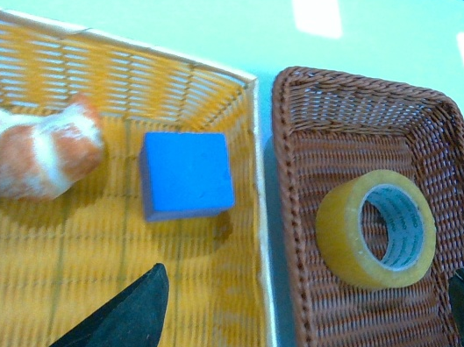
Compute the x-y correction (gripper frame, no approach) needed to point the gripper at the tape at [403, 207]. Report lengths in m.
0.123 m right; 0.109 m down.

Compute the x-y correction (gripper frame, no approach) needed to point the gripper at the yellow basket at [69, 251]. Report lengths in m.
0.161 m left; 0.091 m down.

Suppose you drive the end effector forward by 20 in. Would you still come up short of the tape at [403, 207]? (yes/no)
No.

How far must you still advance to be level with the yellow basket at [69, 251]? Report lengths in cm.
~13.2 cm.

